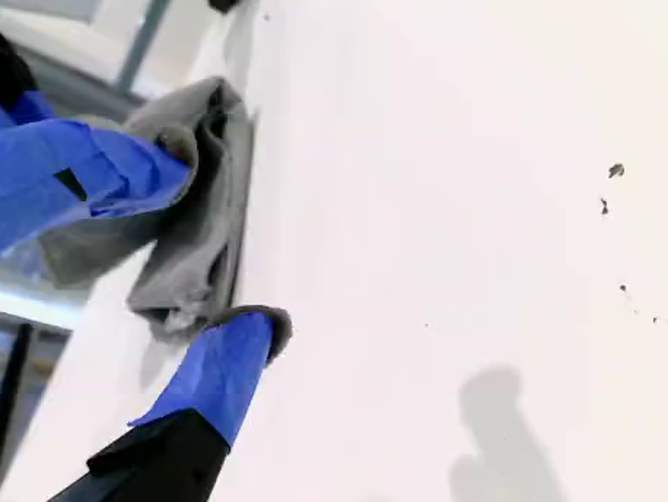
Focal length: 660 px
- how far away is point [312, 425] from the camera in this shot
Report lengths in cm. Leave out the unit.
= 24.0
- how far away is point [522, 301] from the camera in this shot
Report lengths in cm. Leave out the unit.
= 17.2
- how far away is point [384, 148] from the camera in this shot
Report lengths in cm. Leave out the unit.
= 26.6
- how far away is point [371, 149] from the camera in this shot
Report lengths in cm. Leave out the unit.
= 27.5
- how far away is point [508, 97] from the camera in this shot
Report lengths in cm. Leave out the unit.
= 20.6
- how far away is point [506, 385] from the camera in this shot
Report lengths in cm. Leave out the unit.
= 16.7
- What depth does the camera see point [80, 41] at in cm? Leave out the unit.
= 250.9
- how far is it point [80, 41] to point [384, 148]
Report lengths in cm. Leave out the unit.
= 256.7
